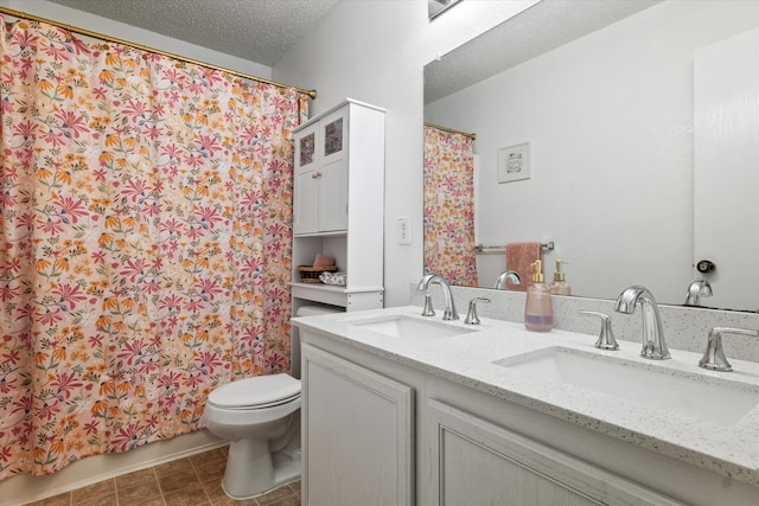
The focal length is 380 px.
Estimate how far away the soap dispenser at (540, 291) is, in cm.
114.6
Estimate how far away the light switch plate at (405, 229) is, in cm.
176.4
